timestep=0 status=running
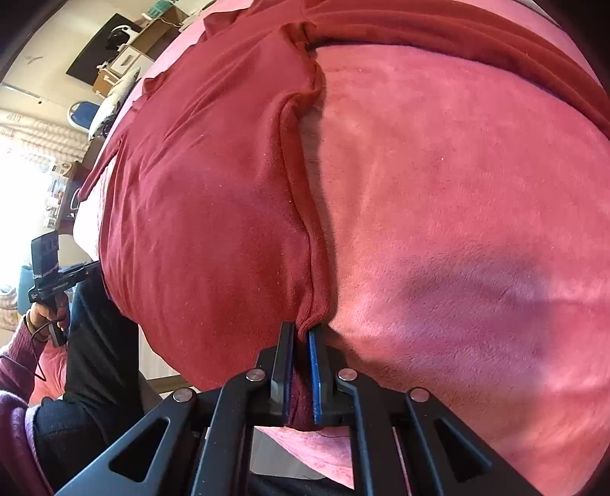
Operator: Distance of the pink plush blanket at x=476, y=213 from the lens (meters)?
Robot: 0.075
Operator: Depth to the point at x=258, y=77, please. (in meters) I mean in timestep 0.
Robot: 0.138
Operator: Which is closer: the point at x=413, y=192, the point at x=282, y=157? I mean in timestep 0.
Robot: point at x=413, y=192
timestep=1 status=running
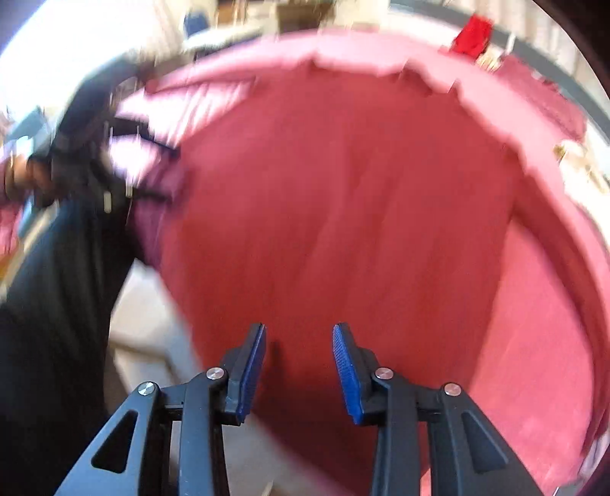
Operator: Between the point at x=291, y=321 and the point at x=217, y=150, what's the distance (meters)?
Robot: 0.223
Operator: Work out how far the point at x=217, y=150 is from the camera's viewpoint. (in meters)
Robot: 0.253
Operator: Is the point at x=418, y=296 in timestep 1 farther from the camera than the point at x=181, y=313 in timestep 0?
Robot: Yep.
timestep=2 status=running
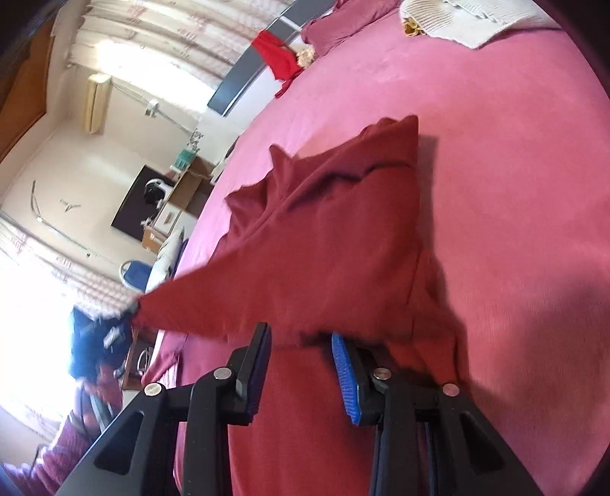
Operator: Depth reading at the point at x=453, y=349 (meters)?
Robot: 0.082
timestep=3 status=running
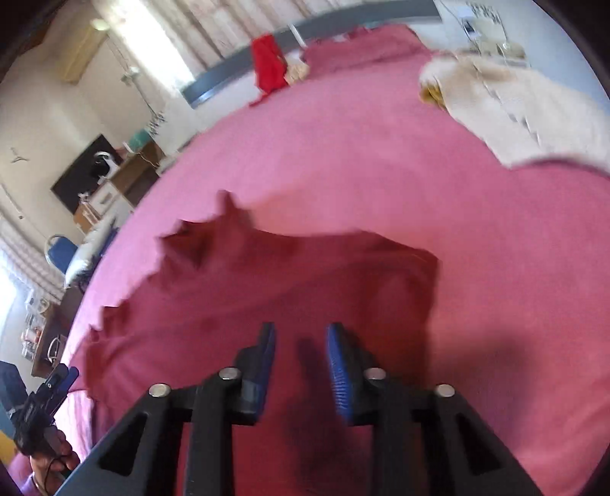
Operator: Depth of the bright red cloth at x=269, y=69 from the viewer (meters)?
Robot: 1.134
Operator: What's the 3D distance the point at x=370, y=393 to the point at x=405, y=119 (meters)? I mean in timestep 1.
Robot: 0.329
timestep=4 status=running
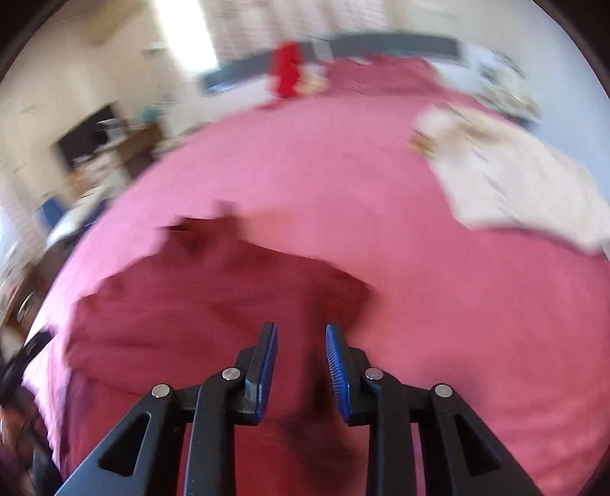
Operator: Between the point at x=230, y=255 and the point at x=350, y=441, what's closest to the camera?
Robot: point at x=350, y=441
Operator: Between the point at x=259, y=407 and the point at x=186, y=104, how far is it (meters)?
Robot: 2.316
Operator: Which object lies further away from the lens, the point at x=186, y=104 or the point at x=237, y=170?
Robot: point at x=186, y=104
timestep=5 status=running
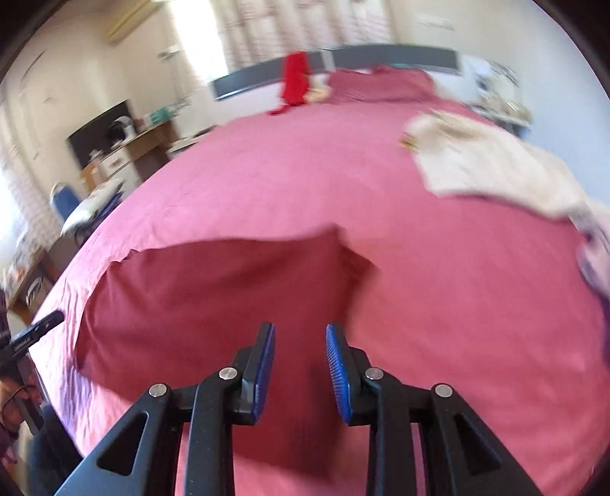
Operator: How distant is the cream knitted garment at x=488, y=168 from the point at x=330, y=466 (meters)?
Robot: 0.479
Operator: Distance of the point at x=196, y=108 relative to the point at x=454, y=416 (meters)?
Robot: 2.440
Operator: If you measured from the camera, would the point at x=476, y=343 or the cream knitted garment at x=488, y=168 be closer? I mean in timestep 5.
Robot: point at x=476, y=343
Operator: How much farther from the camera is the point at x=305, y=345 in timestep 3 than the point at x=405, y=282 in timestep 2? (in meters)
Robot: 0.028
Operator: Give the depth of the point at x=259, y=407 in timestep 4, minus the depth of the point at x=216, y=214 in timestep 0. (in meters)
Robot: -0.068
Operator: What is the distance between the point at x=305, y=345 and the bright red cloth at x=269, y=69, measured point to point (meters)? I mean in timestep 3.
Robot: 1.689
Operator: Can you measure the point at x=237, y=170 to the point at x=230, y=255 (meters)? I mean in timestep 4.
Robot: 0.278
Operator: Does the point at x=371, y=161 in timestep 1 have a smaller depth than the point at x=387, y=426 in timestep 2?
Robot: Nope.
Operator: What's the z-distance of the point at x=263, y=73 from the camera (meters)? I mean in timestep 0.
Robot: 0.136
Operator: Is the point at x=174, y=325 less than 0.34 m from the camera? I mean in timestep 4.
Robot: Yep.
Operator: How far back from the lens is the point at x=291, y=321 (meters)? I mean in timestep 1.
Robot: 0.165
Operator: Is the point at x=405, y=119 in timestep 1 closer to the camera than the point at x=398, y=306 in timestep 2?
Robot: Nope.
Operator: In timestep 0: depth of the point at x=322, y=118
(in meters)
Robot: 0.121
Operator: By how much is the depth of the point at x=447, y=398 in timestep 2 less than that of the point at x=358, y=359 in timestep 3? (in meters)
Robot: 0.025
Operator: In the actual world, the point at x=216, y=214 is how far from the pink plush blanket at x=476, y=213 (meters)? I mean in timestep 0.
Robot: 0.137
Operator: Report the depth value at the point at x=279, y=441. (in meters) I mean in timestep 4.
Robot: 0.119
